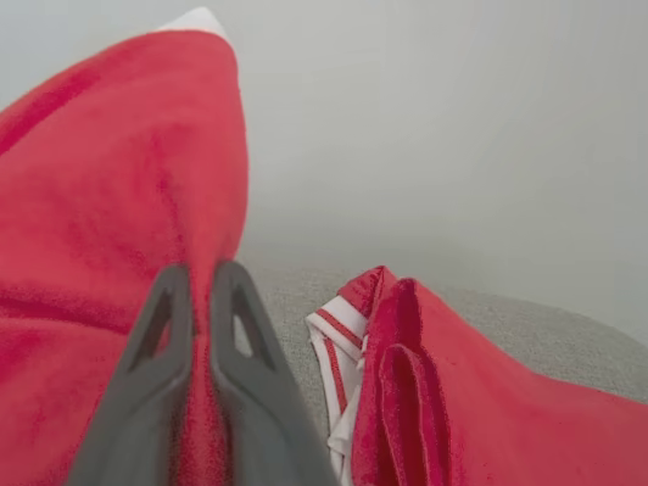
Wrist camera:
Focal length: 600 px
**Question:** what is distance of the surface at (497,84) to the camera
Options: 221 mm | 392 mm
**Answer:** 392 mm

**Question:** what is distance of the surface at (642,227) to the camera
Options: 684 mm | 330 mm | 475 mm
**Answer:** 475 mm

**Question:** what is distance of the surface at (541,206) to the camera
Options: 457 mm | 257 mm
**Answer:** 457 mm

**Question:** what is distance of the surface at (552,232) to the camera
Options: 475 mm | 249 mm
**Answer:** 475 mm

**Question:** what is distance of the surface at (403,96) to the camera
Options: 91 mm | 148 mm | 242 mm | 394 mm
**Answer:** 394 mm

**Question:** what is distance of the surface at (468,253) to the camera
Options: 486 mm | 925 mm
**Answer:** 486 mm

